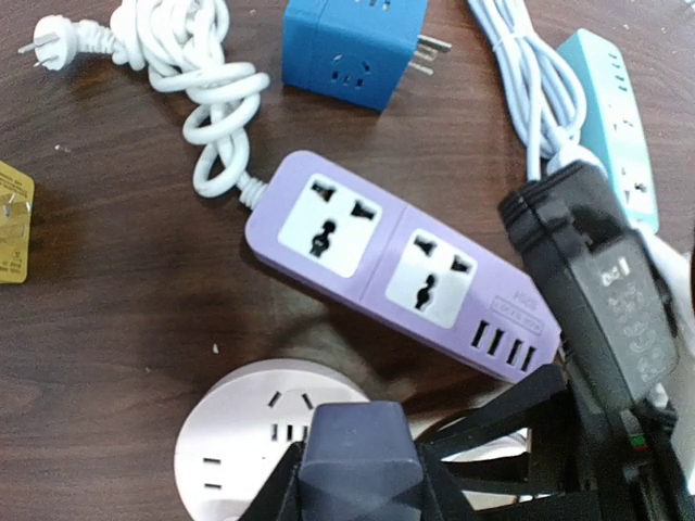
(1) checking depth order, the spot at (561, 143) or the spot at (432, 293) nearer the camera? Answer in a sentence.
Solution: That's the spot at (432, 293).
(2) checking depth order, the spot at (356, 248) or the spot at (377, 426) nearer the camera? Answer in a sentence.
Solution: That's the spot at (377, 426).
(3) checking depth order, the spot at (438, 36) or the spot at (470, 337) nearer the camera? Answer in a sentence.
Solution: That's the spot at (470, 337).
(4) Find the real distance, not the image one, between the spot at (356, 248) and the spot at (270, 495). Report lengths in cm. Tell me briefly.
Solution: 10.3 cm
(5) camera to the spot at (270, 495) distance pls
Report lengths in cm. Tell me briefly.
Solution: Roughly 6.6 cm from the viewpoint.
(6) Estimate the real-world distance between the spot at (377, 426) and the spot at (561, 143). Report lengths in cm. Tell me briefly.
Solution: Close to 18.8 cm.
